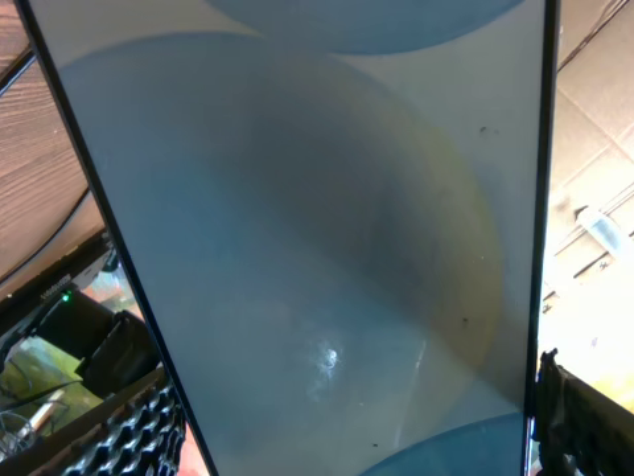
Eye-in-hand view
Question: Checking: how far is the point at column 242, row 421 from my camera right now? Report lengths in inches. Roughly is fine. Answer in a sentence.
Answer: The camera sees the point at column 242, row 421 at a depth of 4 in.

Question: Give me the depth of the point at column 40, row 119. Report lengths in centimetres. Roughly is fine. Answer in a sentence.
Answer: Seen from the camera, the point at column 40, row 119 lies at a depth of 30 cm.

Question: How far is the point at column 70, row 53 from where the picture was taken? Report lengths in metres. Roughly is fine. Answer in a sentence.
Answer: The point at column 70, row 53 is at a depth of 0.07 m.

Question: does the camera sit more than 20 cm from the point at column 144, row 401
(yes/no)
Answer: no

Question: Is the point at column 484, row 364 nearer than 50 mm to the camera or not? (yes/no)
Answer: no

